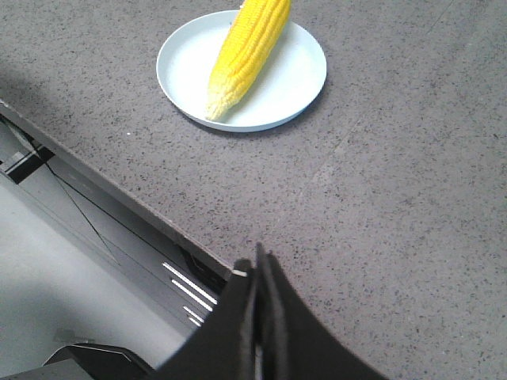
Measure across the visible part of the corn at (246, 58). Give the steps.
Real span ≈ 4.6 cm
Edges: (222, 45), (262, 67)
Apparent span = √((262 − 222)² + (67 − 45)²) = 46 px
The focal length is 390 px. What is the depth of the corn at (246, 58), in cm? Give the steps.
Depth = focal length × real span ÷ apparent span = 390 × 4.6 ÷ 46 = 39.0 cm
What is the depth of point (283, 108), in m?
0.41
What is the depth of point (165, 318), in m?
1.11
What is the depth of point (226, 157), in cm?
38.2
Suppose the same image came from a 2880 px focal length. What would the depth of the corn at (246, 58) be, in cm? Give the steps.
Depth = focal length × real span ÷ apparent span = 2880 × 4.6 ÷ 46 = 288.0 cm
